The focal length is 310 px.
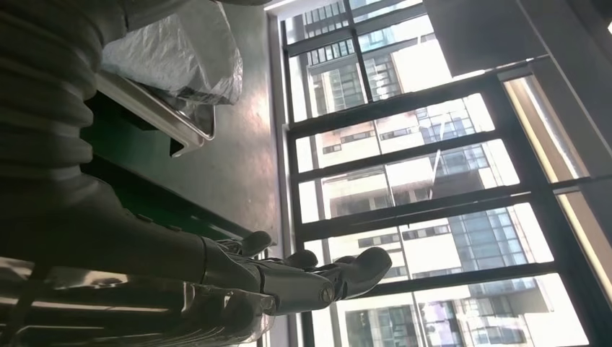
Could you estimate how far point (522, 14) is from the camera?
2624 millimetres

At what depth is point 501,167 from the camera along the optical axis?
8.233ft

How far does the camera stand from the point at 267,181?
2.495 feet

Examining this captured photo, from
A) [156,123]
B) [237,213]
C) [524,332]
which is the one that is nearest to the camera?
[156,123]

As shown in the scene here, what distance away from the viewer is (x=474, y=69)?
2684 millimetres

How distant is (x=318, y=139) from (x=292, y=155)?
319 mm

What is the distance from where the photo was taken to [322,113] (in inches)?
132.17

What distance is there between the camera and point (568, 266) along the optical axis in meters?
2.15

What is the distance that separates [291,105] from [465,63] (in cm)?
172.6

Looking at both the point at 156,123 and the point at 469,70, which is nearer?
the point at 156,123

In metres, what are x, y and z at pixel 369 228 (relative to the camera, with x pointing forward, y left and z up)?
(2.839, -0.586, -0.469)

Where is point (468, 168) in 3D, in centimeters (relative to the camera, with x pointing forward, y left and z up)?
(261.1, -137.7, 7.9)

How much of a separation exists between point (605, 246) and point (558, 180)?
52.1cm

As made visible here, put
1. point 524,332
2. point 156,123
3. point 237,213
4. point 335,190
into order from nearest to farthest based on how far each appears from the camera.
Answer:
1. point 156,123
2. point 237,213
3. point 524,332
4. point 335,190

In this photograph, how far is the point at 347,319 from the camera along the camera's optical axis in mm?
2720

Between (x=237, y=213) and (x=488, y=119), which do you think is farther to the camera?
(x=488, y=119)

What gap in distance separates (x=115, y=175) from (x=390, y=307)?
267.1cm

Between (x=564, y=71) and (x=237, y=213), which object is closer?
(x=237, y=213)

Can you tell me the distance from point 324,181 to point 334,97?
0.93 metres

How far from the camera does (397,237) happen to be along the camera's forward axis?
2.73 metres

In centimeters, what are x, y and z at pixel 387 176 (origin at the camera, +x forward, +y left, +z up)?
(288.1, -76.2, 0.6)

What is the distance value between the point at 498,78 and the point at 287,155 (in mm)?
2041

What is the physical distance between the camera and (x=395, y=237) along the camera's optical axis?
273.2cm
